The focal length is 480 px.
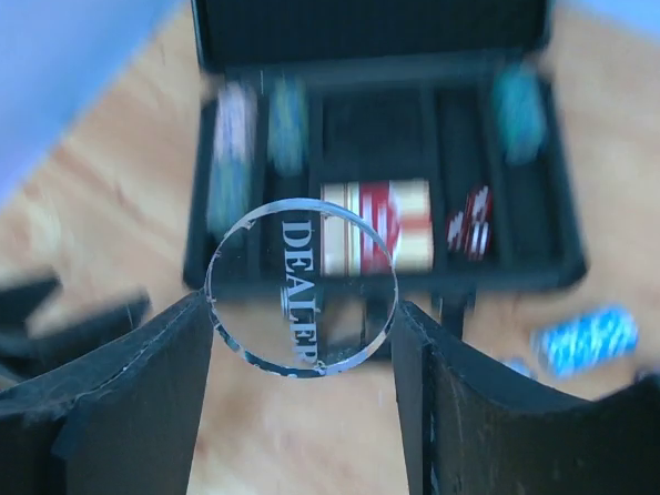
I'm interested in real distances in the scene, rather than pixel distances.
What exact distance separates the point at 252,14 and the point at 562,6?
1.112 feet

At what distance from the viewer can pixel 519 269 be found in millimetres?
379

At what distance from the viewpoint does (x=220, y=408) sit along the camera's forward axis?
0.418 m

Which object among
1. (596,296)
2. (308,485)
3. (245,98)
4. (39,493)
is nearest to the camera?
(39,493)

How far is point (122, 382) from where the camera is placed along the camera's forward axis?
0.267 ft

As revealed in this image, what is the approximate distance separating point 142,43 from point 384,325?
56.3 centimetres

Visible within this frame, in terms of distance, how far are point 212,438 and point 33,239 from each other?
0.945ft

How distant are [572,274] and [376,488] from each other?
23.2 cm

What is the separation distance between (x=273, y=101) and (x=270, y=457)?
12.56 inches

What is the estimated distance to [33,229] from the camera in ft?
1.639

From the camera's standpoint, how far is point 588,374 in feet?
1.303

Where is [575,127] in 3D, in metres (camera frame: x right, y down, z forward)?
(0.242, -0.119, 0.473)

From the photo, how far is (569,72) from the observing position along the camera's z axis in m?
0.495

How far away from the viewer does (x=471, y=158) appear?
0.434 m

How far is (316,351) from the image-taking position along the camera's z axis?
141 mm

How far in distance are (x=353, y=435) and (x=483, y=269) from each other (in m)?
0.175

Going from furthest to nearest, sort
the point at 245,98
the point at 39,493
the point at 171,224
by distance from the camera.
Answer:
the point at 171,224 → the point at 245,98 → the point at 39,493

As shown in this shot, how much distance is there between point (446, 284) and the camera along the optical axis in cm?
38.0

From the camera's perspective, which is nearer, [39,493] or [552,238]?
[39,493]

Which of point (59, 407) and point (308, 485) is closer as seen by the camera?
point (59, 407)

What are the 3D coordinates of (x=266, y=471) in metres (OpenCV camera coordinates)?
(-0.053, 0.188, 0.398)

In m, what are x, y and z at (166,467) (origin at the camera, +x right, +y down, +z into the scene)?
(-0.035, 0.048, 0.102)

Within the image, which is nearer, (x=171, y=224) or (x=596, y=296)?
(x=596, y=296)
